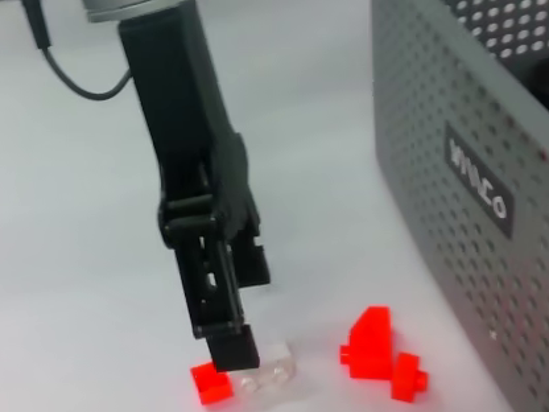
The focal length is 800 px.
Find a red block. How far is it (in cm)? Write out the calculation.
Location: (368, 355)
Endpoints: (366, 309), (366, 378)
Size in the image = 378 - 309 = 69 px
Actual size ≈ 3.2 cm
Distance from the camera = focal length × actual size / size in the image = 800 × 3.2 / 69 = 37.1 cm
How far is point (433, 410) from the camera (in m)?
0.358
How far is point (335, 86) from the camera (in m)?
0.557
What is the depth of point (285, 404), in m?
0.372
